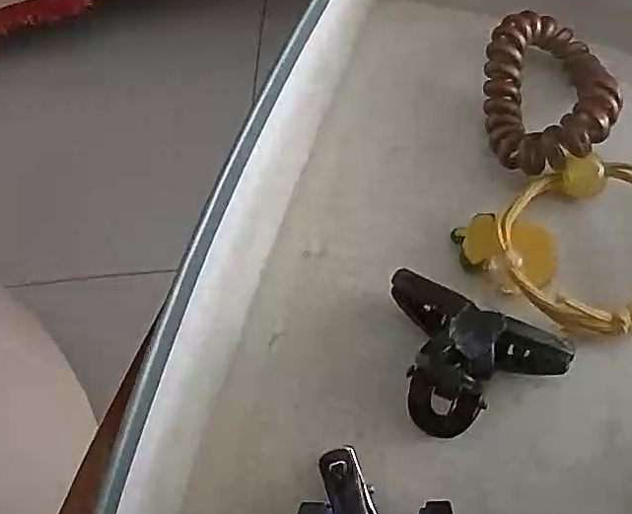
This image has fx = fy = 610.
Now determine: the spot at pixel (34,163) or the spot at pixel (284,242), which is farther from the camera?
The spot at pixel (34,163) is the more distant one.
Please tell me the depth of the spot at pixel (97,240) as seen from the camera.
The depth is 831 millimetres.
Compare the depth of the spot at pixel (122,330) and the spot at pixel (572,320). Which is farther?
I think the spot at pixel (122,330).
